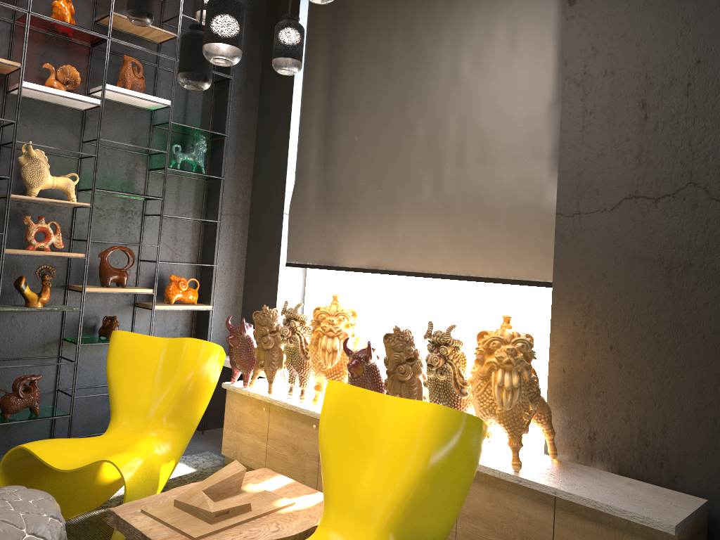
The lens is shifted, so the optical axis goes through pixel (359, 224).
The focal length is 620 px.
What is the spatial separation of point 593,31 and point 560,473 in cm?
202

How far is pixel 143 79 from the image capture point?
14.8 ft

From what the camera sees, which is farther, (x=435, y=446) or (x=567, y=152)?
(x=567, y=152)

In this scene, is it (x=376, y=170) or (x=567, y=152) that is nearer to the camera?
(x=567, y=152)

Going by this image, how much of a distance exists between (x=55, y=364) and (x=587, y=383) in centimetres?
314

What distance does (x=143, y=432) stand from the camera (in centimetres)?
322

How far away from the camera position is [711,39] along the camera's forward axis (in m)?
2.61

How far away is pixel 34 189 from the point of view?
385 centimetres

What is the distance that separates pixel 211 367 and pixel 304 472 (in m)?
0.79

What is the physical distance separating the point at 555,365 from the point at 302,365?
1425mm

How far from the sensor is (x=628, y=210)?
109 inches

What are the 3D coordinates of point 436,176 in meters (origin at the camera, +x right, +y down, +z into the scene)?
(0.47, -0.30, 3.81)

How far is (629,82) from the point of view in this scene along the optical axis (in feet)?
9.27

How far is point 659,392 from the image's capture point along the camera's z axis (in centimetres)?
261

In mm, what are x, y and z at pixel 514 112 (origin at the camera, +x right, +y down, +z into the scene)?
(863, -627, 3477)

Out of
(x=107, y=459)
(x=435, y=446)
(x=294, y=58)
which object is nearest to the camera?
(x=435, y=446)

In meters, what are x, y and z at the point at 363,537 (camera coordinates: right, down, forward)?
(0.01, 1.06, 2.11)

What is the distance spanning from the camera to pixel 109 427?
329 cm

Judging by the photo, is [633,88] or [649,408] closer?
[649,408]

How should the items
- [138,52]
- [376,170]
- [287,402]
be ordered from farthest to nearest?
[138,52], [376,170], [287,402]

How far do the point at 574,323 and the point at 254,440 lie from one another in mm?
2070

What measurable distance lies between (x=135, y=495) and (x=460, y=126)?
8.45 ft

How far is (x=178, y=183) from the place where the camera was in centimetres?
482
